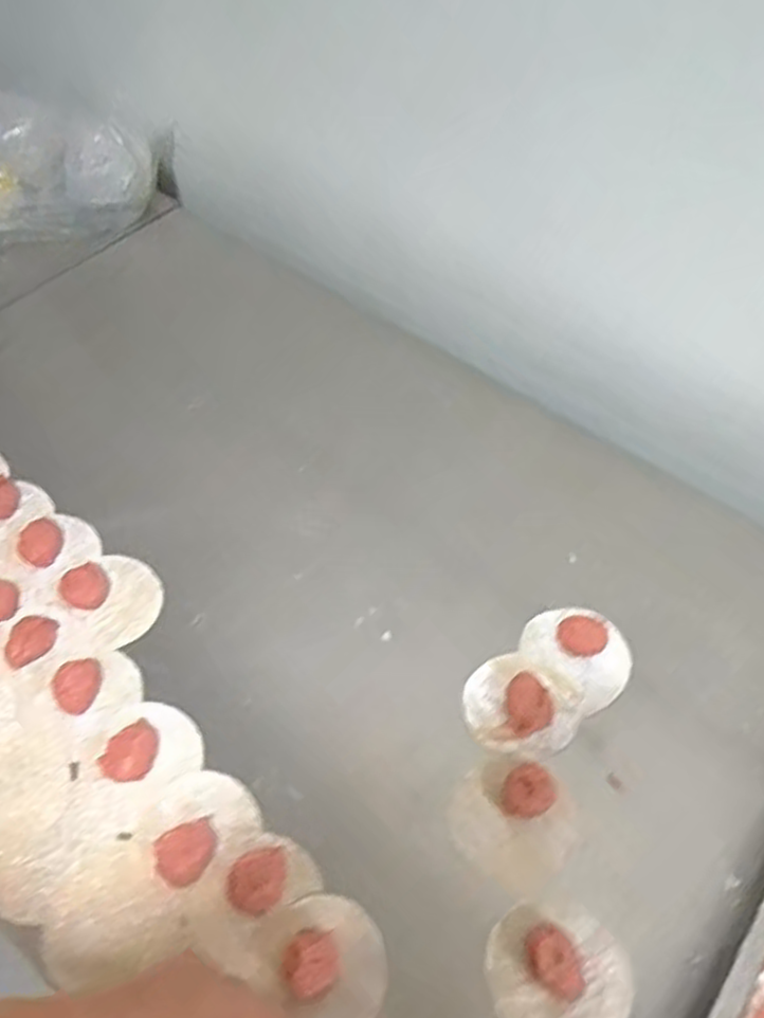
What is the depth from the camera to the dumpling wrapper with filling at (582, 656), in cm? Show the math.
Opposite edges: (538, 614), (619, 696)
Real size parallel to the image plane ≈ 8.9 cm
Apparent size = √((619 - 538)² + (696 - 614)²) = 115 px
Focal length ≈ 790 px
Depth = focal length · real size / apparent size = 790 · 8.9 / 115 = 61.1 cm
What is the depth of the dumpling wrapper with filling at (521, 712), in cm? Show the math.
Opposite edges: (461, 705), (581, 705)
Real size parallel to the image plane ≈ 8.7 cm
Apparent size = 581 - 461 = 120 px
Depth = focal length · real size / apparent size = 790 · 8.7 / 120 = 57.3 cm
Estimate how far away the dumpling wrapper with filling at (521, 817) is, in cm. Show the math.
Opposite edges: (512, 759), (513, 892)
Real size parallel to the image plane ≈ 9.0 cm
Apparent size = √((513 - 512)² + (892 - 759)²) = 133 px
Depth = focal length · real size / apparent size = 790 · 9.0 / 133 = 53.5 cm
